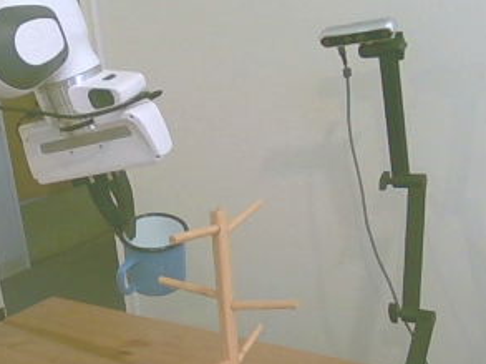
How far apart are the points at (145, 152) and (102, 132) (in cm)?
6.0
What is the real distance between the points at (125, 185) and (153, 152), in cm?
8.5
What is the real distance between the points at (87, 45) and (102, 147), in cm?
11.9
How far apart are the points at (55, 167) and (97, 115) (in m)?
0.111
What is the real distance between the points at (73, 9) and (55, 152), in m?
0.178
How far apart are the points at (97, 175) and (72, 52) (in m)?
0.157
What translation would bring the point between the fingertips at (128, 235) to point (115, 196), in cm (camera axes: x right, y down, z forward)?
-1.6, -4.9, -3.4
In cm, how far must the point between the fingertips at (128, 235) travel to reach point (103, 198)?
6.1
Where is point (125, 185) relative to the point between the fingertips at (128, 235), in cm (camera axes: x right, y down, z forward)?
-0.3, -6.4, -3.0
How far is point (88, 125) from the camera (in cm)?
78.1
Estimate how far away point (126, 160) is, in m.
0.787
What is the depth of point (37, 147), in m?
0.839
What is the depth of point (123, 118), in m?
0.760
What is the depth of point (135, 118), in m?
0.748
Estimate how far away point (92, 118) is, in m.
0.786
